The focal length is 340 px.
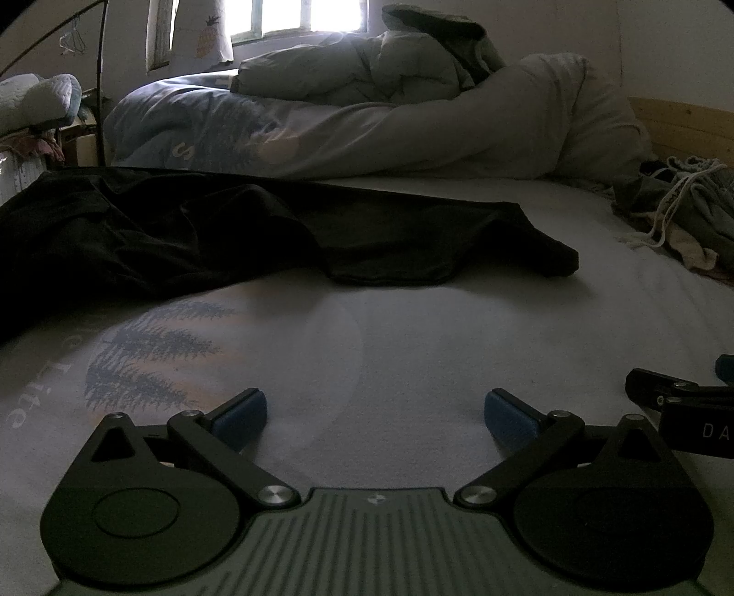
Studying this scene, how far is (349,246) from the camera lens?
249 mm

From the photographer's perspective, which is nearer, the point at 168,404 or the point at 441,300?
the point at 168,404

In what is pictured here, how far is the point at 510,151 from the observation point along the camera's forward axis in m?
0.63

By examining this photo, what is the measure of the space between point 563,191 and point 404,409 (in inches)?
27.16

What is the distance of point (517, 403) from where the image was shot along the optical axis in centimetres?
10.7

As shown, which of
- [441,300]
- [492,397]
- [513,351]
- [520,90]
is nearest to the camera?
[492,397]

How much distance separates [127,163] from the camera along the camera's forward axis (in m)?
0.60

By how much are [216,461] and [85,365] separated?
15.3cm

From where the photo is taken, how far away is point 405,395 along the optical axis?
0.457 ft

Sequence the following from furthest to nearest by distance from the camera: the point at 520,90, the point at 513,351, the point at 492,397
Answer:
the point at 520,90 → the point at 513,351 → the point at 492,397

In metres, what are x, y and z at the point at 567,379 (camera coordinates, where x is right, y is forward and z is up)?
(0.094, 0.144, -0.031)

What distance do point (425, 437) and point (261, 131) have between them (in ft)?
2.11

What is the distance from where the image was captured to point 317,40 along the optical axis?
3.047ft

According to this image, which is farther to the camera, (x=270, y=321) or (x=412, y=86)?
(x=412, y=86)

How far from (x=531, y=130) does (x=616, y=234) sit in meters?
0.39

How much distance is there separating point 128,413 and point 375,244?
19.6 cm

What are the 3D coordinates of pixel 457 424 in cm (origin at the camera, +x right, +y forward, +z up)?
(3.3, 12.5, -4.2)

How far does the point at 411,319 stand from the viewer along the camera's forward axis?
0.19m

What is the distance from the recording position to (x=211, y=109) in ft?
1.85

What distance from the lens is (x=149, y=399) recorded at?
13.0 cm

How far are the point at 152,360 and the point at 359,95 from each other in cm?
71.2

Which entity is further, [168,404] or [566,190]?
[566,190]

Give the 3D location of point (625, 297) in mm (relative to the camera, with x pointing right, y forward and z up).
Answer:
(197, 215, 14)
